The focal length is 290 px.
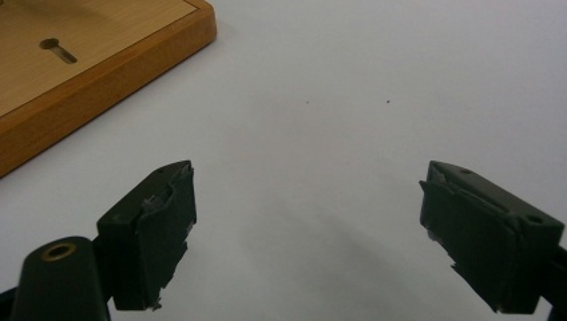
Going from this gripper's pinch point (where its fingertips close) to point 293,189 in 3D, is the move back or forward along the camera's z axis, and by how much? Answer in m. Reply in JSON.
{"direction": "forward", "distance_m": 0.031}

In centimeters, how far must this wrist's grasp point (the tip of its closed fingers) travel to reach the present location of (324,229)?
3.4

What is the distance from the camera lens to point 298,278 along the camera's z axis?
12.1 centimetres

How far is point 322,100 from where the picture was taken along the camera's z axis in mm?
176

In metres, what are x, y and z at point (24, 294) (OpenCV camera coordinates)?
(-0.044, 0.023, 0.050)

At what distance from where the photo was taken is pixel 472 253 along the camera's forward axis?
0.073 meters

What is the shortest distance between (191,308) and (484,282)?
99 mm

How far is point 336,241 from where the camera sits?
130 mm

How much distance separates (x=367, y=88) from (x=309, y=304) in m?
0.130

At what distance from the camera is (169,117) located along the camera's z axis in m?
0.163

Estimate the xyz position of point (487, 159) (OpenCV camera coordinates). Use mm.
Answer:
(113, 0, 160)

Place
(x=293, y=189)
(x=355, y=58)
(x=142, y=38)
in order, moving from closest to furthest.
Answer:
(x=293, y=189), (x=142, y=38), (x=355, y=58)

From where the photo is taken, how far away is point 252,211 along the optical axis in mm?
136

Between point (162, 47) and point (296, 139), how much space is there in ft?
0.307

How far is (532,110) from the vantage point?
18.3cm

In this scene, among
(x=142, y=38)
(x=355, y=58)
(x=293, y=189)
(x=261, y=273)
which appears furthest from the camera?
(x=355, y=58)

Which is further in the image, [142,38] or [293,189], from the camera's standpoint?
[142,38]

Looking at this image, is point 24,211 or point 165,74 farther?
point 165,74

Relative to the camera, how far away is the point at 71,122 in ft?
0.488

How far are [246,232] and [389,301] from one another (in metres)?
0.066

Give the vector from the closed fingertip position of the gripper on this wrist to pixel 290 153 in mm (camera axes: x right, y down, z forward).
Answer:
(-5, -10, 42)

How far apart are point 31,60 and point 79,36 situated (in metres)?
0.027

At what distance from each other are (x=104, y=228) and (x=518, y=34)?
0.987 ft

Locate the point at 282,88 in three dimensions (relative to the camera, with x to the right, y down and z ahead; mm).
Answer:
(0, -44, 179)

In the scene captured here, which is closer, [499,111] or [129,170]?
[129,170]

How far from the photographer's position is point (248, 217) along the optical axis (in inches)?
5.28

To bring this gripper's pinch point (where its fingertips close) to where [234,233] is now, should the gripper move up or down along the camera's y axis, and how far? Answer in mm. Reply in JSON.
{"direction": "down", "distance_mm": 26}
